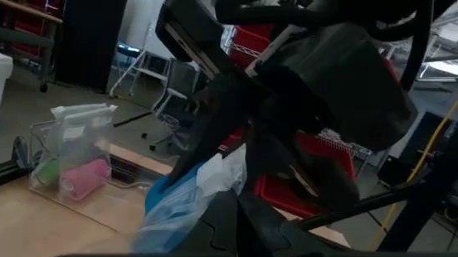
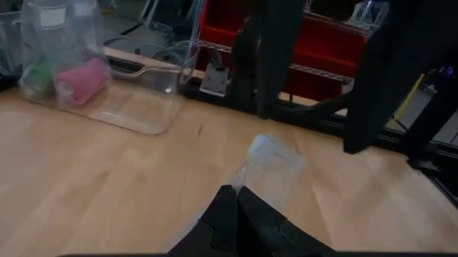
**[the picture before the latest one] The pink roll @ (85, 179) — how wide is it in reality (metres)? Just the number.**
0.052

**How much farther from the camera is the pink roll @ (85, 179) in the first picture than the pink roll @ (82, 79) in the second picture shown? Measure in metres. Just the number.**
0.069

